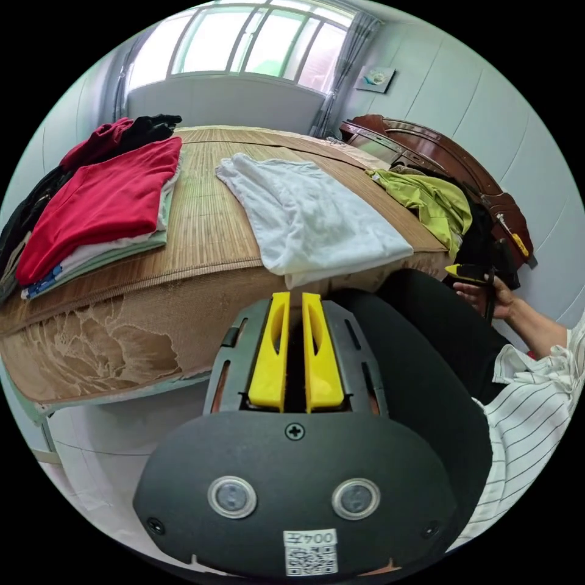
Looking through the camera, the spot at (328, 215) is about 315 mm away.
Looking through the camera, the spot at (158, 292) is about 185 mm away.
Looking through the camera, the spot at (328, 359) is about 77 mm away.
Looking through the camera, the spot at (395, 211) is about 614 mm away.
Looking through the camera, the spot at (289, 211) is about 268 mm away.
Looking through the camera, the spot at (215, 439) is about 42 mm away.
